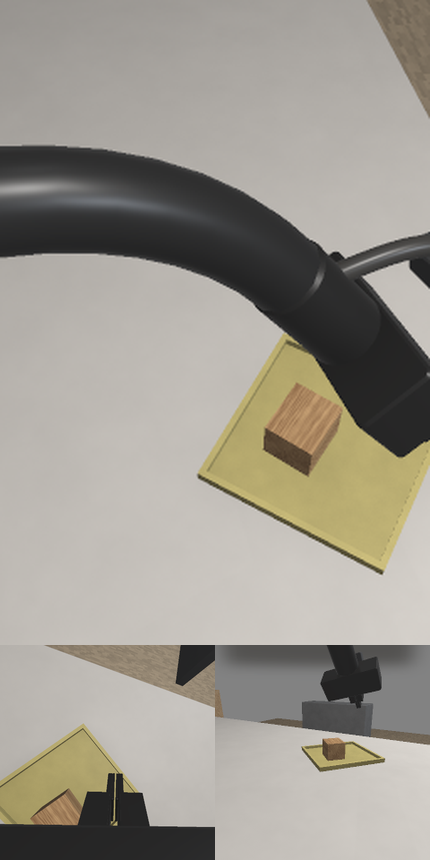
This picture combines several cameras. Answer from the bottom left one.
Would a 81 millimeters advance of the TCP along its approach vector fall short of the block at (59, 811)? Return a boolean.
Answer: False
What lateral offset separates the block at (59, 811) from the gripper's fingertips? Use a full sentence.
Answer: Relative to the jaws, the side-to-side position of the block at (59, 811) is 7.3 centimeters left.
